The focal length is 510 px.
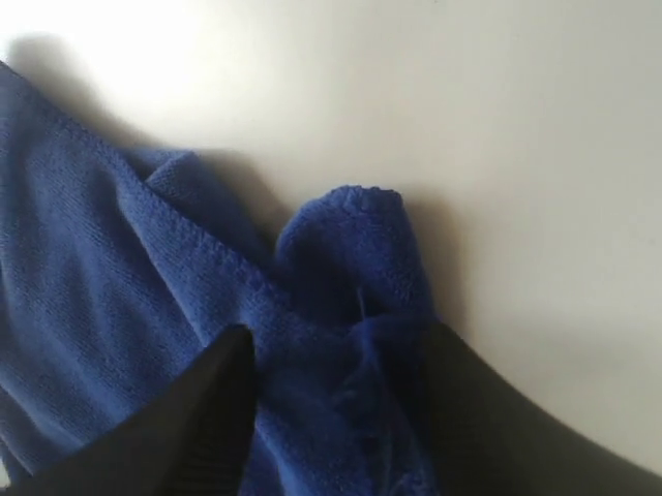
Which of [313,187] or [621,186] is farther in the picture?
[313,187]

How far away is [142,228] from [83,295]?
0.032m

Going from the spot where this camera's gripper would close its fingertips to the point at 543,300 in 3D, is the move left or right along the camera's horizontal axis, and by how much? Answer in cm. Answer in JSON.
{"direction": "right", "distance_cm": 4.8}

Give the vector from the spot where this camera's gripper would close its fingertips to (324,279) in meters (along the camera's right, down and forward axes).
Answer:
(-0.003, -0.018, 0.008)

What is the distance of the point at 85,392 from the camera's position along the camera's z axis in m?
0.159

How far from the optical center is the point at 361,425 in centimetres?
11.5

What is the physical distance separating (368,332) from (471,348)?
25mm

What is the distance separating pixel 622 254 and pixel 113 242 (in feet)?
0.444

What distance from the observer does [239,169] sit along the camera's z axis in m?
0.164

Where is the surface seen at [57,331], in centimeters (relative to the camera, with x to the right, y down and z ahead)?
(-8.5, 3.3, 16.1)

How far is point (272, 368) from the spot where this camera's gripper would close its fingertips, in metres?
0.015

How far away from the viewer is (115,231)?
156 mm

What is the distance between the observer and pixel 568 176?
0.365 ft

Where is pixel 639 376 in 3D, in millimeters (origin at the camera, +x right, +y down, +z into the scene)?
(68, 33, 112)

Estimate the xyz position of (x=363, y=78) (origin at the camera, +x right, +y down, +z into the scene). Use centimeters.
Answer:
(0.9, -3.8, 13.3)

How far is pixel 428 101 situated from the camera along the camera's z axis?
12.5 cm

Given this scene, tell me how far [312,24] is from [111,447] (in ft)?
0.365

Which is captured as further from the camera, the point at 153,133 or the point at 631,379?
the point at 153,133

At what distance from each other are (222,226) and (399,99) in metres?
0.061

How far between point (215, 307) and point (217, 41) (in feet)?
0.269

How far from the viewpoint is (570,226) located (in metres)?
0.114

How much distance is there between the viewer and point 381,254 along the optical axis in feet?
0.392

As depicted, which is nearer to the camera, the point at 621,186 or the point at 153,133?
the point at 621,186

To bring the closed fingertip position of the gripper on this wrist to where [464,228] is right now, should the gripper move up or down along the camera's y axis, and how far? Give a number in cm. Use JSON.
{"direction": "up", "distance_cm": 3.1}

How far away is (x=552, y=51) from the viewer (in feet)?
0.354
